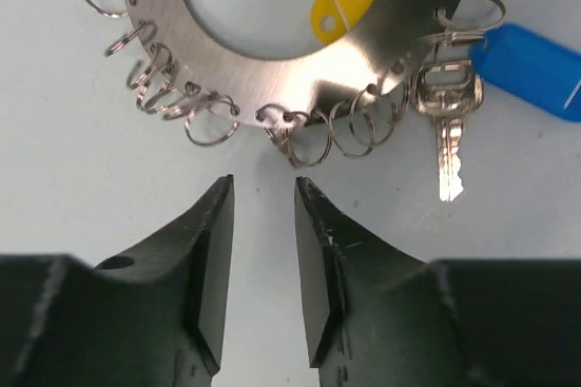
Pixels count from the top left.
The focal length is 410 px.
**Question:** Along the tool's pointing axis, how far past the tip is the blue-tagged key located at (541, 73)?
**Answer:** 2.9 centimetres

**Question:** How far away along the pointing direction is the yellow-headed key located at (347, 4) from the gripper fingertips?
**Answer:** 6.1 centimetres

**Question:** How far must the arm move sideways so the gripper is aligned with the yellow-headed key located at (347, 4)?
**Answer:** 3.3 centimetres right

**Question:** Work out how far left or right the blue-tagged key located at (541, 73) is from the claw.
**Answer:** 10.0 centimetres right

